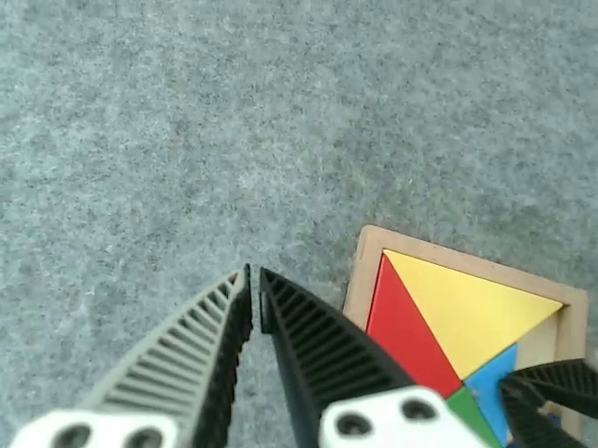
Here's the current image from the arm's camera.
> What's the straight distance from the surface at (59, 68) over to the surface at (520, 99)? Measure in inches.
9.8 inches
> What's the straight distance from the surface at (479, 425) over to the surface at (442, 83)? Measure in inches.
6.9 inches
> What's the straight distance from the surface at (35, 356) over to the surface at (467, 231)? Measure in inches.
8.1 inches
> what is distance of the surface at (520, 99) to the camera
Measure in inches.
9.6 inches
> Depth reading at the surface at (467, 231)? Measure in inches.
8.5 inches
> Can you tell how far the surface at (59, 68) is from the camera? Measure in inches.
8.2 inches
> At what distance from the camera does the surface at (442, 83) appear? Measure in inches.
9.4 inches
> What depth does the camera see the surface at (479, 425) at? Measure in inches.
7.3 inches
